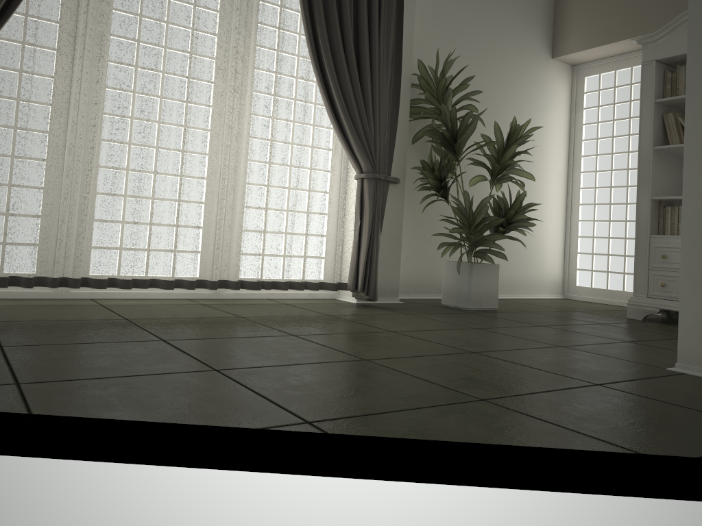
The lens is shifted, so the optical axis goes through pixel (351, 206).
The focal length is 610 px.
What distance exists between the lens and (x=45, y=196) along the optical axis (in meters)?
3.38

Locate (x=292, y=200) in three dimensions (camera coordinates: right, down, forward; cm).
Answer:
(-40, -4, 415)

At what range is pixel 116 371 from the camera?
75.4 inches

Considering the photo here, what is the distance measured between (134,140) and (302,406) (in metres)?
2.44

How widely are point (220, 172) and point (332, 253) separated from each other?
1.01 metres

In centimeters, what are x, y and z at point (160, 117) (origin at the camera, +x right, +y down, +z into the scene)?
(-116, -54, 369)

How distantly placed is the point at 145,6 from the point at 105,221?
1316 mm

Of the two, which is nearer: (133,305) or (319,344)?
(319,344)

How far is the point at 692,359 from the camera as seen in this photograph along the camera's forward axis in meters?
2.52

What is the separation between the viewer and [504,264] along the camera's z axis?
5897mm

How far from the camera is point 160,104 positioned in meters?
3.70

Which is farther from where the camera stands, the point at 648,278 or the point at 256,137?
the point at 648,278

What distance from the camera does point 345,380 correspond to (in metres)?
1.99

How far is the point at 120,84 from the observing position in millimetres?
3541

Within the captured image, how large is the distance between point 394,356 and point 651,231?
308 cm

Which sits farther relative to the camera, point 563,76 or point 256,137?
point 563,76

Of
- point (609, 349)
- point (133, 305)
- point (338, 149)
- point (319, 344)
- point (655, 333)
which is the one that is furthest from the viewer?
point (338, 149)

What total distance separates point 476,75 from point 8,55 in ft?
12.9

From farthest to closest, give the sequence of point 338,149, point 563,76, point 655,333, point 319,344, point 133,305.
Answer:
1. point 563,76
2. point 338,149
3. point 655,333
4. point 133,305
5. point 319,344

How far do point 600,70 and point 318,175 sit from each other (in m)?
3.60

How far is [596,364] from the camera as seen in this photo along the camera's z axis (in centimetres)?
258

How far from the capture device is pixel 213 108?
3.92 metres

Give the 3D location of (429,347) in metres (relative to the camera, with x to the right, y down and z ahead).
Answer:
(0.36, 0.64, 2.75)
